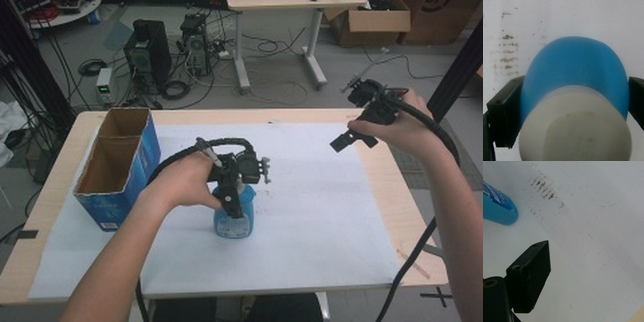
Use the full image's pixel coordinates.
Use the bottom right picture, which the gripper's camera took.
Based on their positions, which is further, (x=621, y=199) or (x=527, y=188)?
(x=527, y=188)

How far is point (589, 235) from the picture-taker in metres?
0.317

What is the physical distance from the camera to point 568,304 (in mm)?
314

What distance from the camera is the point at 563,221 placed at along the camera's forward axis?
33.1cm

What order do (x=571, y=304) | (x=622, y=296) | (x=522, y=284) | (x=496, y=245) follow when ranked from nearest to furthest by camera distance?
(x=522, y=284)
(x=622, y=296)
(x=571, y=304)
(x=496, y=245)

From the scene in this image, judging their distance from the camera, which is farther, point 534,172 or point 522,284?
point 534,172

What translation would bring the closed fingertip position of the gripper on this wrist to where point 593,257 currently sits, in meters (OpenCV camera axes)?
(0.040, 0.028, 0.202)

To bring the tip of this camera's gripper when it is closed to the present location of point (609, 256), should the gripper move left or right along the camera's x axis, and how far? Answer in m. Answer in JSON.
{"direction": "right", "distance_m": 0.073}

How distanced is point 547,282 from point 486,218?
171 millimetres

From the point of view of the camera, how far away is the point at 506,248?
0.353 meters

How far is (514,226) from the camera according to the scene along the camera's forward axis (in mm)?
353

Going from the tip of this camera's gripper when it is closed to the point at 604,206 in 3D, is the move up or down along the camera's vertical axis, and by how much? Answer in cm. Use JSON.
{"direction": "up", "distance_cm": 8.5}

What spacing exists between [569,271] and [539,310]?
10.7cm

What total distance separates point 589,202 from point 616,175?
0.089 m

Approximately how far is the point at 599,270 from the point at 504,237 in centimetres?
22.6

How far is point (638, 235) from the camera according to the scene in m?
0.297

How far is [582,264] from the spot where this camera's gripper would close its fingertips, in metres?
0.211

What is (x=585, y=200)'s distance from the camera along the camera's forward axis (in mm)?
326

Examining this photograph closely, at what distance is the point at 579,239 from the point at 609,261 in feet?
0.271

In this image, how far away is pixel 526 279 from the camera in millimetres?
73

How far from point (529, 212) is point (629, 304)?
30.0 centimetres

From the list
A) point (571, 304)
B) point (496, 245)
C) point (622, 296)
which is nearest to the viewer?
point (622, 296)

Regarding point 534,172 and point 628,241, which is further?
point 534,172

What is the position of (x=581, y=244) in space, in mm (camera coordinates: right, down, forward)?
(40, 7, 320)

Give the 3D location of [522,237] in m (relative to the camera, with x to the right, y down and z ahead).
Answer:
(-0.091, -0.010, 0.348)

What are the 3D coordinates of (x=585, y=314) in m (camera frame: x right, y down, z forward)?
(0.048, 0.155, 0.305)

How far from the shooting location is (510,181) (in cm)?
36.6
